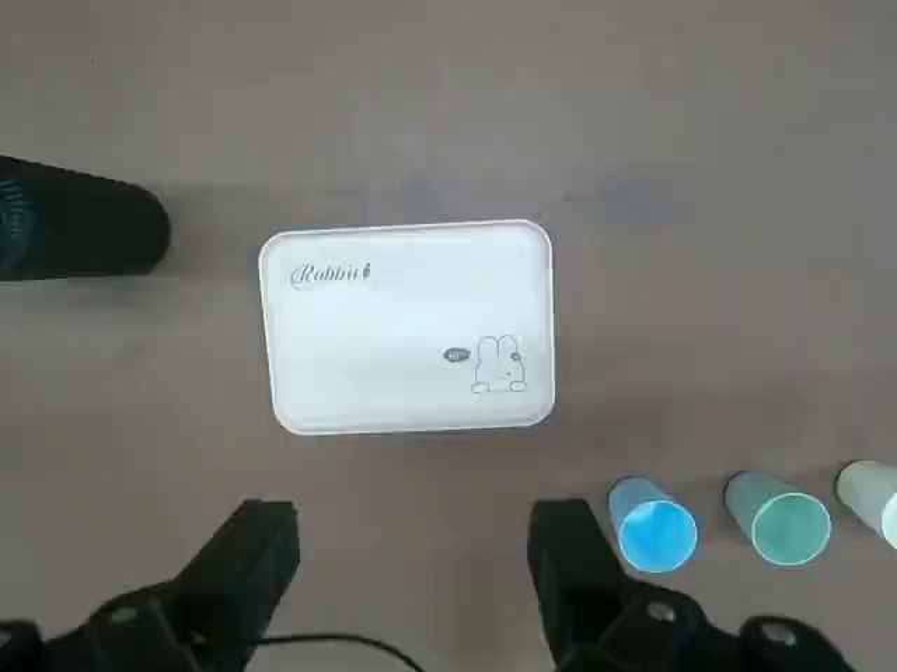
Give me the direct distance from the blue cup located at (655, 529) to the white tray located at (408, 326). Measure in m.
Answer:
My estimate is 0.329 m.
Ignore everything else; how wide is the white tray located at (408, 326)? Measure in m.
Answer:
My estimate is 0.311 m.
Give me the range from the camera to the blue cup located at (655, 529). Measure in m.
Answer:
The blue cup located at (655, 529) sits about 0.547 m away.
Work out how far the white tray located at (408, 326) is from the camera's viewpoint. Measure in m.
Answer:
The depth is 0.587 m.
